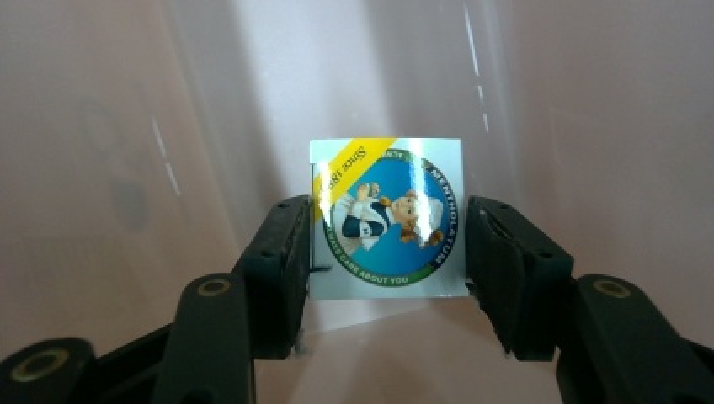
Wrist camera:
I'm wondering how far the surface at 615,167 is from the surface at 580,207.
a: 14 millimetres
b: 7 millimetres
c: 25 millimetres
c: 25 millimetres
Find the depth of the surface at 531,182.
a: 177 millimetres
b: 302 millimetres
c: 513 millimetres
a: 177 millimetres
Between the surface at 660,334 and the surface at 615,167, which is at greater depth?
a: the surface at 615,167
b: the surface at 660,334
a: the surface at 615,167
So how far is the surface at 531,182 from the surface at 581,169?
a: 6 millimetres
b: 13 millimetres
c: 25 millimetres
c: 25 millimetres
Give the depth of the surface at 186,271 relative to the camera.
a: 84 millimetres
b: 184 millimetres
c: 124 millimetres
b: 184 millimetres
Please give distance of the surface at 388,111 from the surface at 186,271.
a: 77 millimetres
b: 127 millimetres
b: 127 millimetres
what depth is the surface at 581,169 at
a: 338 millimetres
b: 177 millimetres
b: 177 millimetres
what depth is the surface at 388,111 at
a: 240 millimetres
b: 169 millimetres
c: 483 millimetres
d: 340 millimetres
b: 169 millimetres
